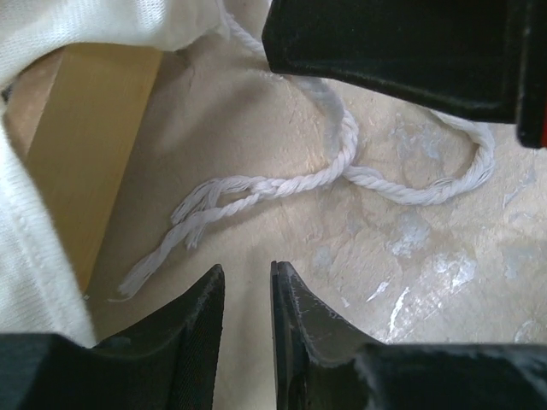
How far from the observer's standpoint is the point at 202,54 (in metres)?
0.196

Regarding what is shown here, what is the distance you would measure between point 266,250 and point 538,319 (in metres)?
0.136

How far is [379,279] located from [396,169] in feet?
0.183

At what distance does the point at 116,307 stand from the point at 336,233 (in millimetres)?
114

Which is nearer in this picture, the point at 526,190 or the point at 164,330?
the point at 164,330

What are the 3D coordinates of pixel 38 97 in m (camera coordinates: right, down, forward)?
(-0.058, -0.026, 0.089)

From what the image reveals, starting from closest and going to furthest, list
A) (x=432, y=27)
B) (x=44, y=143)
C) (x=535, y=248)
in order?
(x=432, y=27) → (x=44, y=143) → (x=535, y=248)

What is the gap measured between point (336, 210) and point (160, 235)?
0.089 meters

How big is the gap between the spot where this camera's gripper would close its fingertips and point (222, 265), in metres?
0.038

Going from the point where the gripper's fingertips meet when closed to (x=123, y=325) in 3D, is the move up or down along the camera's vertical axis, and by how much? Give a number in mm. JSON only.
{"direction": "down", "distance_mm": 33}

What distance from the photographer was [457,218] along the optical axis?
0.182 meters

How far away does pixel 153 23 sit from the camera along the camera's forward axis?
94mm

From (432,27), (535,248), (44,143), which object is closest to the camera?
(432,27)

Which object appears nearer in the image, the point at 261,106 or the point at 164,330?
the point at 164,330

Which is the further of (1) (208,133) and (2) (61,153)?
(1) (208,133)

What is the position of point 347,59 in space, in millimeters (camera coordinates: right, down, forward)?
(18, -36, 92)

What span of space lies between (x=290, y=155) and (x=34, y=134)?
12.0cm

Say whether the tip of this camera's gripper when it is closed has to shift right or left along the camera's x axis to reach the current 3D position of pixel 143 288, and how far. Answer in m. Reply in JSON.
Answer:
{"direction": "left", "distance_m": 0.056}

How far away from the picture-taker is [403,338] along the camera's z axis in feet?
0.575

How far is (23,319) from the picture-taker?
0.085 meters

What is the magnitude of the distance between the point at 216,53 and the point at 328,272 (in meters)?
0.129

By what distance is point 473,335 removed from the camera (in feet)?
0.573

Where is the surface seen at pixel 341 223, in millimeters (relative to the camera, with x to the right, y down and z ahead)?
(34, 9, 183)

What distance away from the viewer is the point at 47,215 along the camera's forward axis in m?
0.089

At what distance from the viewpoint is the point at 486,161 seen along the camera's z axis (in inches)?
7.29

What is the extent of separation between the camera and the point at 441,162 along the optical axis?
186 millimetres

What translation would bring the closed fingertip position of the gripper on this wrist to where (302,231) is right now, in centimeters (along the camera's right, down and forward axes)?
(2.3, -1.2, 3.5)
